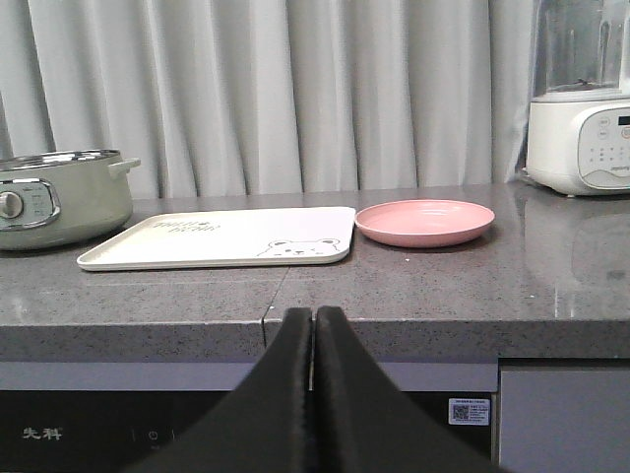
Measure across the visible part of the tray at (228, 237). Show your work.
Actual span ≈ 37.9 cm
Endpoints: (104, 242), (352, 234)
Span in the image = √((352 − 104)² + (242 − 234)²) = 248 px
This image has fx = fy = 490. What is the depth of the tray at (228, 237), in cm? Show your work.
Distance from the camera = focal length × actual span ÷ span in the image = 490 × 37.9 ÷ 248 = 74.9 cm
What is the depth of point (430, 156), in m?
1.072
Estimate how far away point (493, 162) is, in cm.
105.4
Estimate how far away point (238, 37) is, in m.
1.055
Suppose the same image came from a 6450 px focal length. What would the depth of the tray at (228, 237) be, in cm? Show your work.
Distance from the camera = focal length × actual span ÷ span in the image = 6450 × 37.9 ÷ 248 = 985.7 cm
